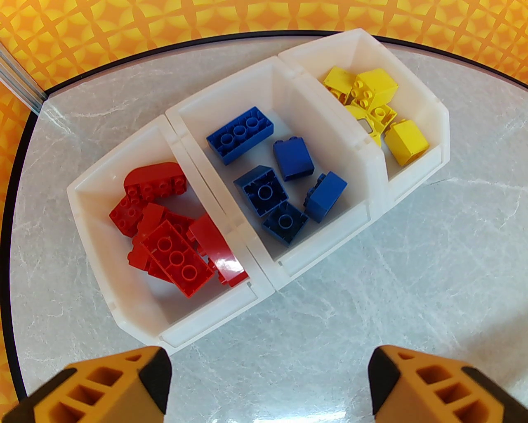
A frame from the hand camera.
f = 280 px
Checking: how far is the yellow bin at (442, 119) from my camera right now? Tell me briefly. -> Maybe 22.6 centimetres.
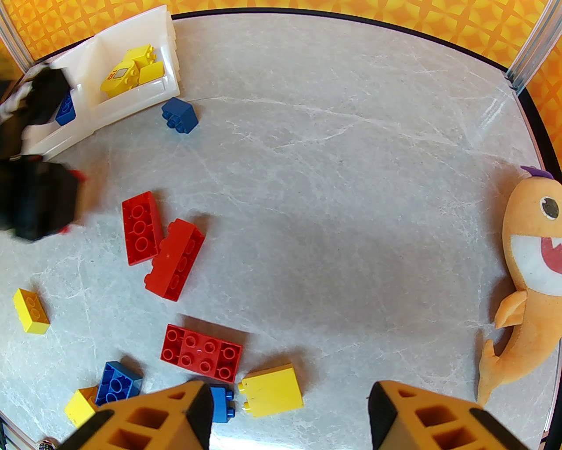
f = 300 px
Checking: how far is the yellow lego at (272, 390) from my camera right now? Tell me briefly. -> Maybe 19.1 centimetres.
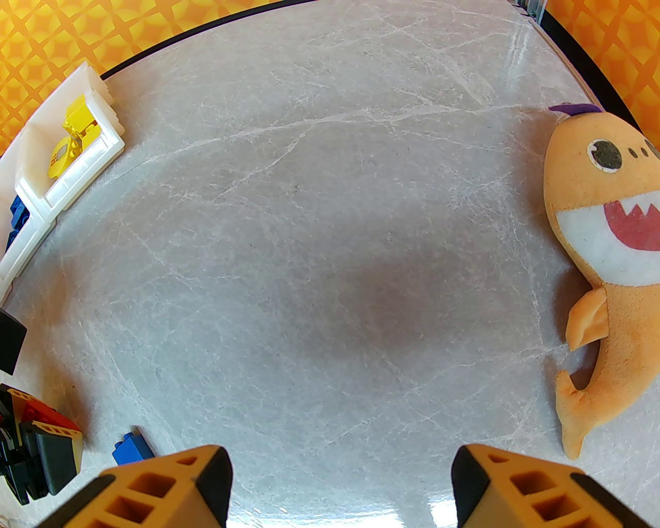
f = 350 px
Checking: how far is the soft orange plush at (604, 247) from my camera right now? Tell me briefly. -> Maybe 15.1 centimetres.
